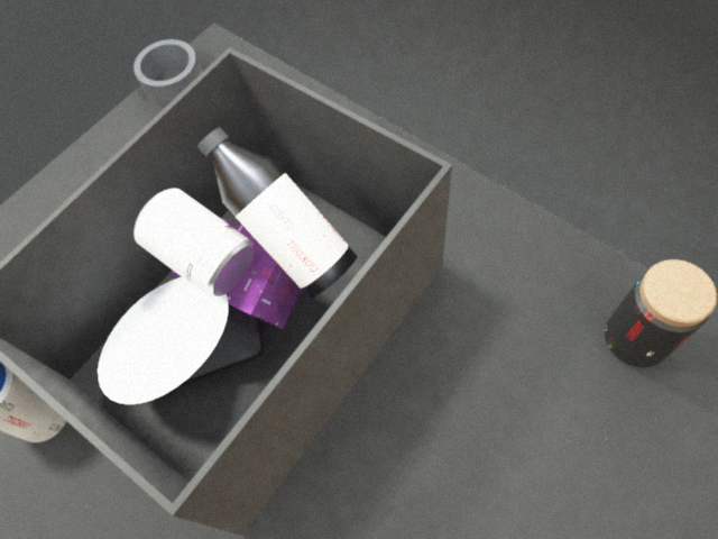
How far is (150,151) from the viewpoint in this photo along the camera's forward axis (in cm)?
68.3

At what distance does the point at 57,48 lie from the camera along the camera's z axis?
220.9 centimetres

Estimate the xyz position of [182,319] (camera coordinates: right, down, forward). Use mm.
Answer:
(-203, 57, 712)

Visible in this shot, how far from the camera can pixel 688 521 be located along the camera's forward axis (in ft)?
2.137

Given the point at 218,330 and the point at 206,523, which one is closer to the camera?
the point at 206,523

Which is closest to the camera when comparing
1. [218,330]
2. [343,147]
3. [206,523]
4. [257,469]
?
[206,523]

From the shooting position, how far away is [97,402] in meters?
0.757

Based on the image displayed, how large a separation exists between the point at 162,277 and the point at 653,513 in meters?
0.646

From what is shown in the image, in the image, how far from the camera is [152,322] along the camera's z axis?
0.732 metres

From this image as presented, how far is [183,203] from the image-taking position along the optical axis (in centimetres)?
65.4

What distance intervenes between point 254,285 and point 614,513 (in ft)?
1.499

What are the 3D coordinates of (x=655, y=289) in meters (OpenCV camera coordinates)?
(0.298, 0.020, 0.623)

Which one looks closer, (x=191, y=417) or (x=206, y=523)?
(x=206, y=523)

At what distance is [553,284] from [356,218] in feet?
0.893

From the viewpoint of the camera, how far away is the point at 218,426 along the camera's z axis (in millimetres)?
732

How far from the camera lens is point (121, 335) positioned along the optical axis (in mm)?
727

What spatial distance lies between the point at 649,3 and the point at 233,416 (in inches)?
81.12

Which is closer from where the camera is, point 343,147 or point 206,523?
point 206,523

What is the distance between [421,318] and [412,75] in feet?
4.695

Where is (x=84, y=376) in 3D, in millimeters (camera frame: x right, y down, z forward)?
(-342, 133, 773)

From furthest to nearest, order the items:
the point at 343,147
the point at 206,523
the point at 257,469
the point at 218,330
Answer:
the point at 343,147 > the point at 218,330 > the point at 257,469 > the point at 206,523

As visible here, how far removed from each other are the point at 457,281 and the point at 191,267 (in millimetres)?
339

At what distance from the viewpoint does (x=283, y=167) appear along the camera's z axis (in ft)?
2.845
